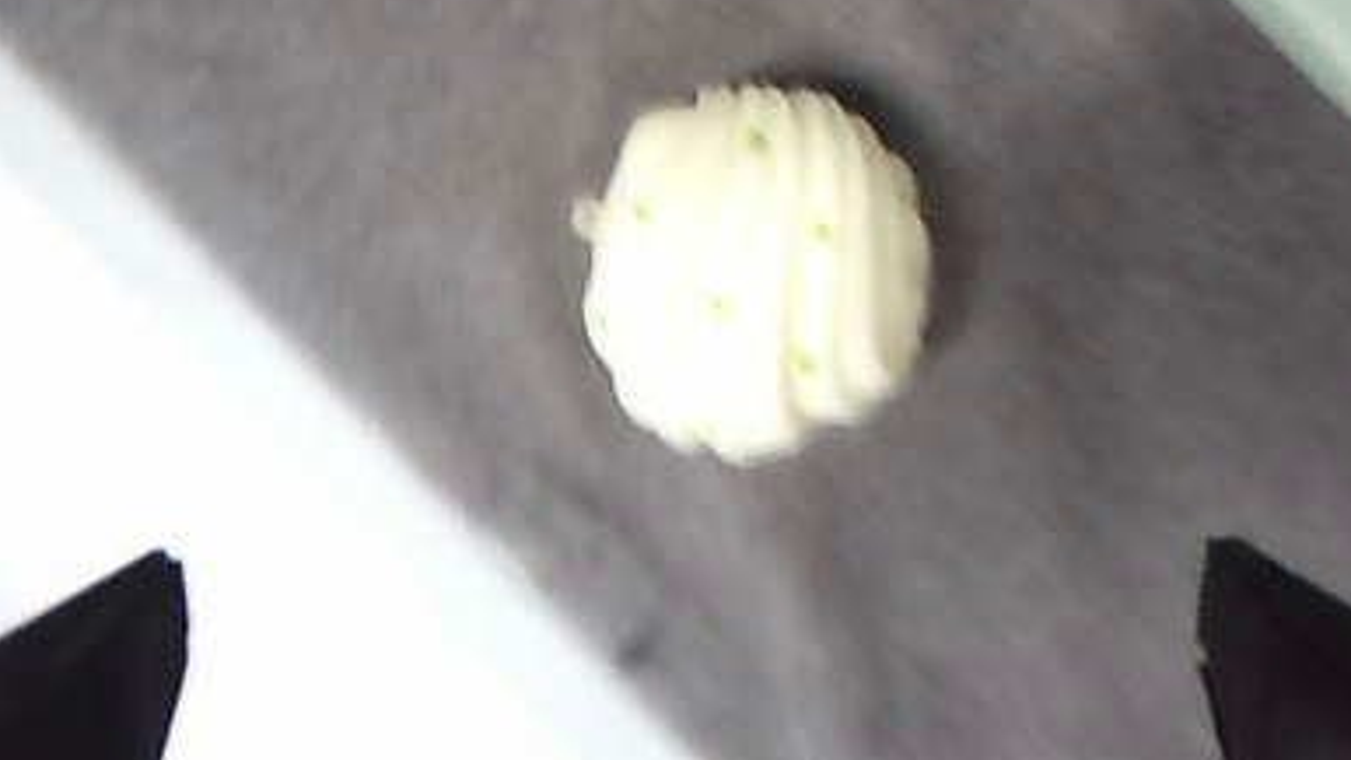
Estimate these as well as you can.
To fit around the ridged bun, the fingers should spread 5.4 centimeters.
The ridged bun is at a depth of 23.5 centimeters.
